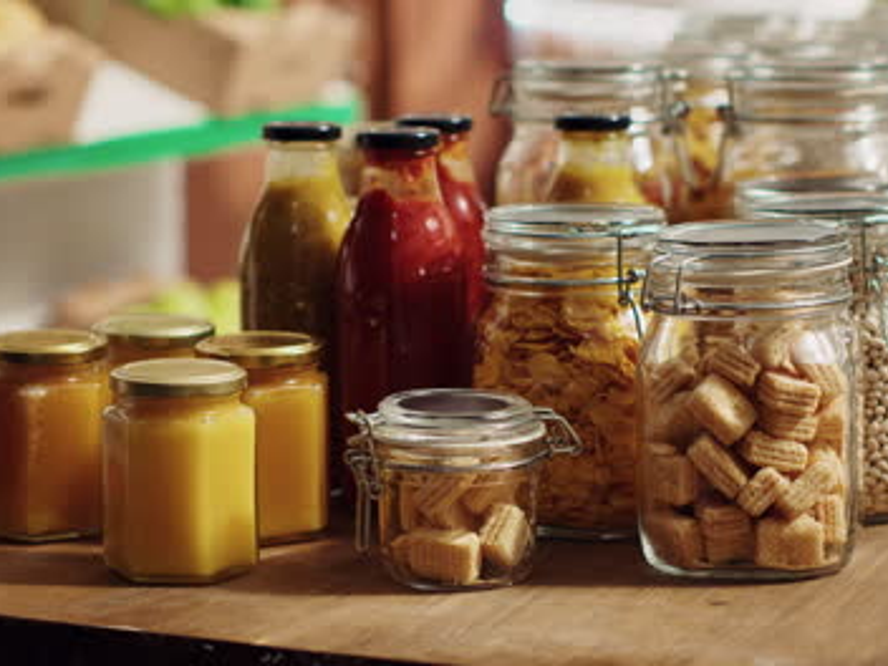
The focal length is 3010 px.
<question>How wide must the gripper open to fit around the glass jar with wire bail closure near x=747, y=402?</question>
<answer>0.11 meters</answer>
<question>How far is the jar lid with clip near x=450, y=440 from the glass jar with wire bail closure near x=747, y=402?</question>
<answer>0.15 meters</answer>
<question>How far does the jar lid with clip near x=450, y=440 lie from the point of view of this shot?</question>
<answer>1.47 meters</answer>
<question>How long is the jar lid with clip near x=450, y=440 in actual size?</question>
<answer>0.11 meters</answer>
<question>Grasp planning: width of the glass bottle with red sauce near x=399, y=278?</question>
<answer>0.07 meters</answer>
